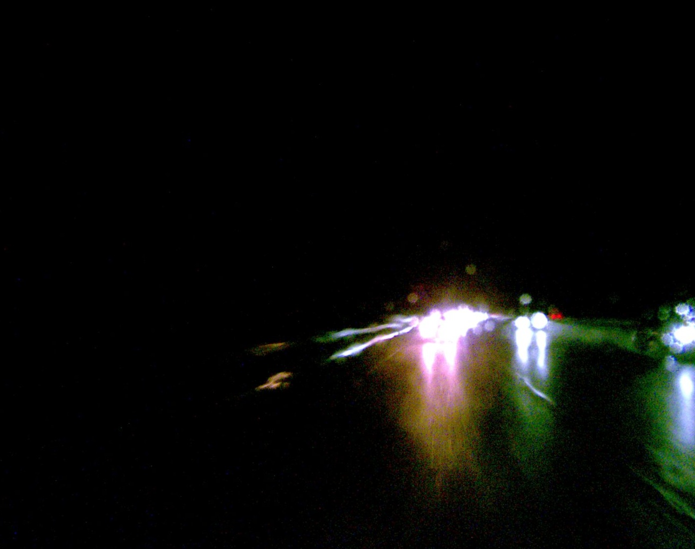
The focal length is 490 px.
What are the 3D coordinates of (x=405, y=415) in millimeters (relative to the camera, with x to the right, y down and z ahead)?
(945, 2326, 7893)

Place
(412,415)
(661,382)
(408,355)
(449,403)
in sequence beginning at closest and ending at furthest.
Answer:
(412,415)
(449,403)
(661,382)
(408,355)

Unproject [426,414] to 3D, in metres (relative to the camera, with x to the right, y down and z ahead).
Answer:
(1.30, 2.35, 7.95)

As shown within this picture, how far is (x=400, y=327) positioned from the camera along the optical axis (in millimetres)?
52247

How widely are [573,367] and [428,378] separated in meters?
4.49

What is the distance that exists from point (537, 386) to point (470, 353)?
9611 mm

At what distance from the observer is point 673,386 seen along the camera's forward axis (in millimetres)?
9059

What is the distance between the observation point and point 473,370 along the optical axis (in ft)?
44.6

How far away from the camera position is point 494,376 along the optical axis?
1206 cm

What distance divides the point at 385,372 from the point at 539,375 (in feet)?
14.9

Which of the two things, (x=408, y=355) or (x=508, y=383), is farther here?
(x=408, y=355)

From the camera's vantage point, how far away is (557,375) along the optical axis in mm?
11575

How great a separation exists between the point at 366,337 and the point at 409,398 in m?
24.3

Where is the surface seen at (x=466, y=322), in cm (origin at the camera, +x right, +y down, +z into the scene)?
(1728, 686, 6942)

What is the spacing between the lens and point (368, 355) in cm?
2040

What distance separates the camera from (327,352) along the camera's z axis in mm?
21077

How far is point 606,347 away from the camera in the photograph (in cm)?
1912

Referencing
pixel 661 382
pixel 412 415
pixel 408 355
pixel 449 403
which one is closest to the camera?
pixel 412 415

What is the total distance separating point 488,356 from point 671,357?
623 centimetres

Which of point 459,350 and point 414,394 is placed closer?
point 414,394

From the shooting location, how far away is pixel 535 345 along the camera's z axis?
21.6 meters

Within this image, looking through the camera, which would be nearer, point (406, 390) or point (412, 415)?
point (412, 415)

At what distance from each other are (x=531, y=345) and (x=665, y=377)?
37.6 feet
